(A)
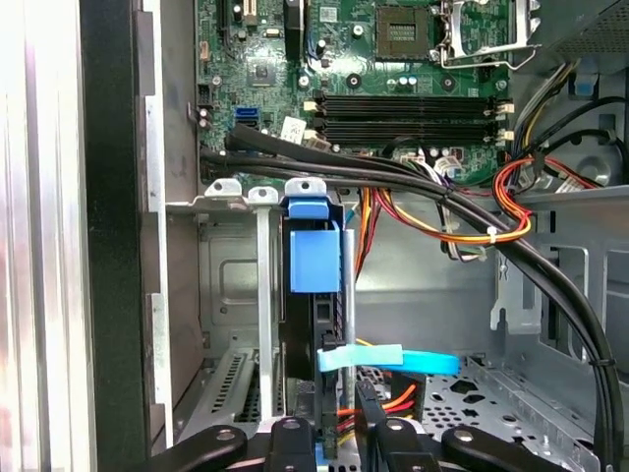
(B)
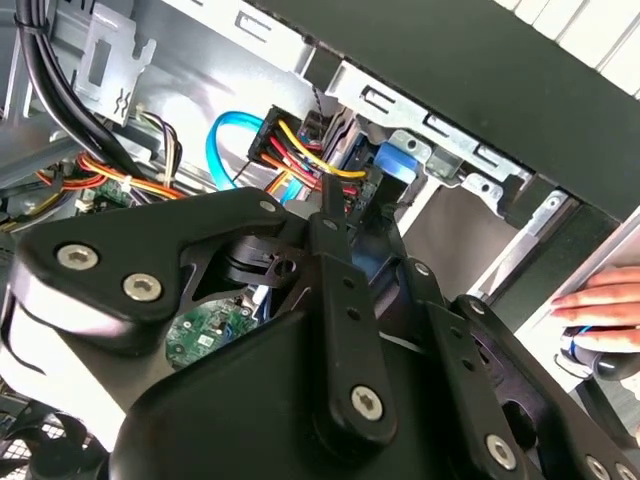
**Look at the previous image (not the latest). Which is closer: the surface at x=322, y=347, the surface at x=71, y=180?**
The surface at x=322, y=347

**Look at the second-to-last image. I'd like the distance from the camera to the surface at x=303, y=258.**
6.5 in

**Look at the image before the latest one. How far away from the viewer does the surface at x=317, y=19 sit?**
11.8 in

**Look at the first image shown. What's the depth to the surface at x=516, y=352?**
12.1 in

